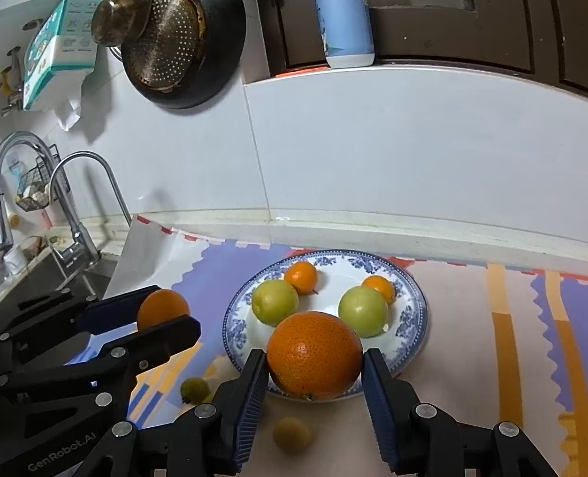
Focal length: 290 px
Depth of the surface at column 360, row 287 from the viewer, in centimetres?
26.6 centimetres

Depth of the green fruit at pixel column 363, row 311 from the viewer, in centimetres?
25.1 centimetres

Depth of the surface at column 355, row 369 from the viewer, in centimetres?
10.2 centimetres

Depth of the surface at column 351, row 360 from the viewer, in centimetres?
10.0 centimetres

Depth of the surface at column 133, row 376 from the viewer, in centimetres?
9.6 centimetres

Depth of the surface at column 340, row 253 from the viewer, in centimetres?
38.0 centimetres

